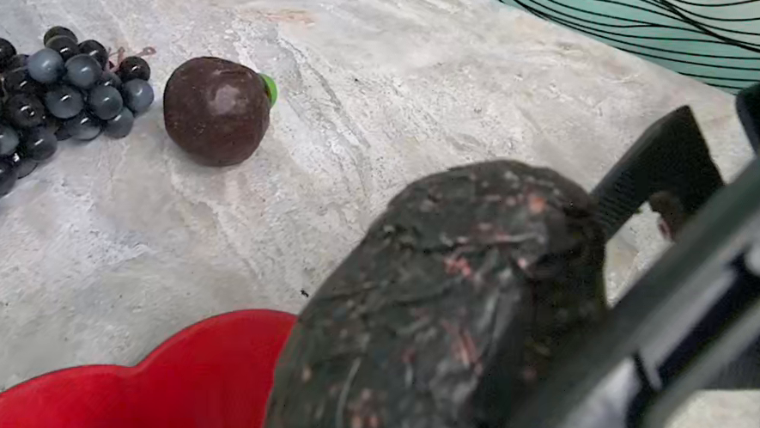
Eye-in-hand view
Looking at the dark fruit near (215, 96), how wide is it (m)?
0.059 metres.

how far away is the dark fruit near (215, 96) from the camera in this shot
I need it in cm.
32.6 centimetres.

